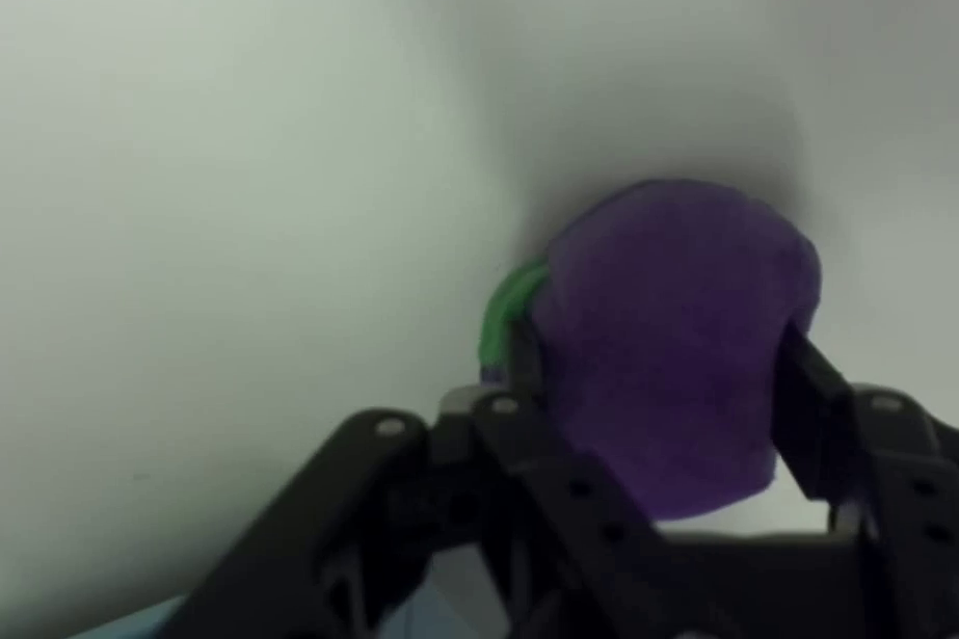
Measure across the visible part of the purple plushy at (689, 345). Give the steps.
Physical size ≈ 6.0 cm
Edge pixels: (555, 235), (772, 414)
Size in the image = √((772 - 555)² + (414 - 235)²) = 281 px
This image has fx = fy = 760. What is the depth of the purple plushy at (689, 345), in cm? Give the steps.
Depth = focal length × physical size / size in the image = 760 × 6.0 / 281 = 16.2 cm
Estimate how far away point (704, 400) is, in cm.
15.6
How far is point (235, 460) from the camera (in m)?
0.226
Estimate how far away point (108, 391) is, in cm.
21.2
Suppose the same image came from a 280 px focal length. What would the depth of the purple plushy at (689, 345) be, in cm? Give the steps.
Depth = focal length × physical size / size in the image = 280 × 6.0 / 281 = 6.0 cm
